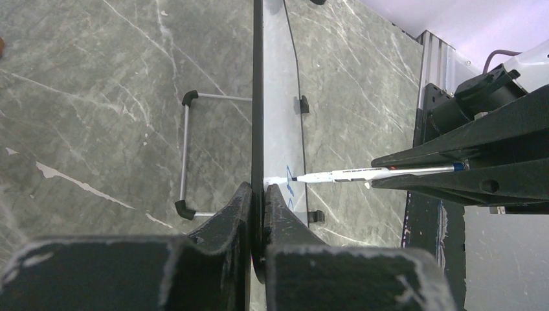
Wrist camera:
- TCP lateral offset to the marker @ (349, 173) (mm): right: 67
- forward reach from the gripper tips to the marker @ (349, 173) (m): 0.053
